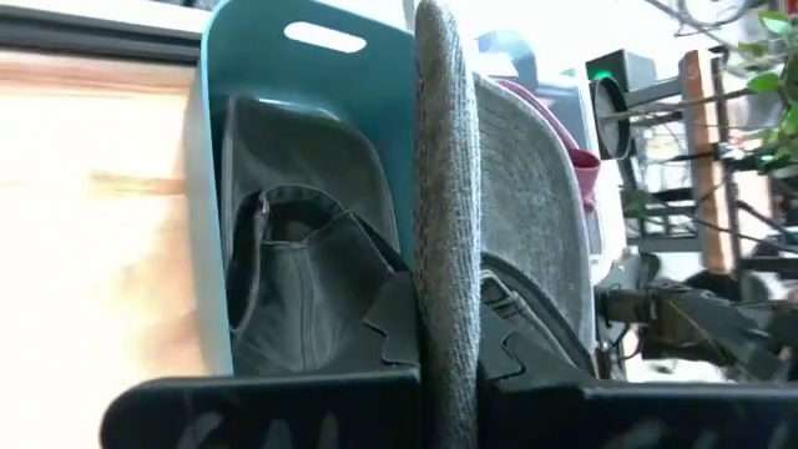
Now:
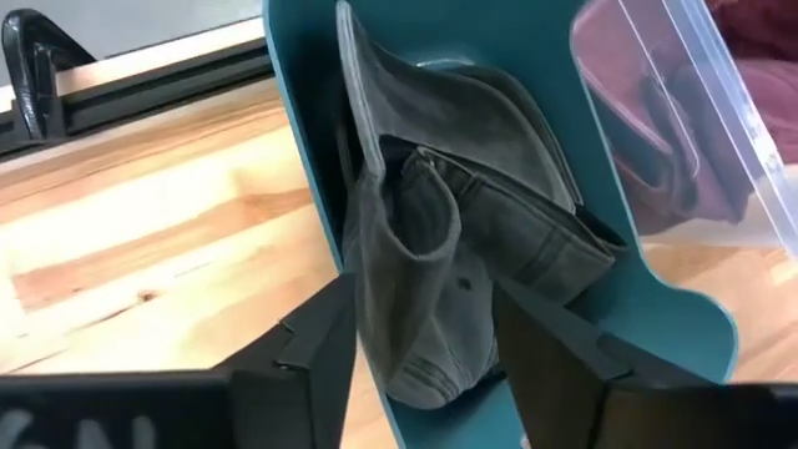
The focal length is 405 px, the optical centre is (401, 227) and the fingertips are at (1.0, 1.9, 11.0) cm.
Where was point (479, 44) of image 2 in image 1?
[344, 102]
